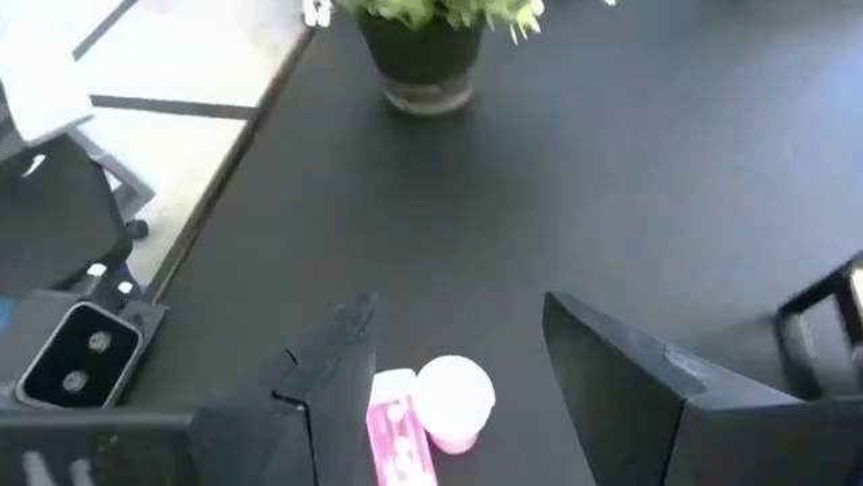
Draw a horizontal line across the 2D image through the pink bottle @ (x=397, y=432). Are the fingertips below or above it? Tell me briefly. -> In the 2D image, the fingertips are above the pink bottle @ (x=397, y=432).
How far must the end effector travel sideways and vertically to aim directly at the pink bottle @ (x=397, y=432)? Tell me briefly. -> 2.3 cm left and 8.0 cm down, roughly.
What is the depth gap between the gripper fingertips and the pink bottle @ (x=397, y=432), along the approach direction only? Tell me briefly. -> Approximately 4.6 cm.
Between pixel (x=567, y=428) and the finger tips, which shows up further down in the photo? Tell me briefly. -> Pixel (x=567, y=428) is further down in the photo.
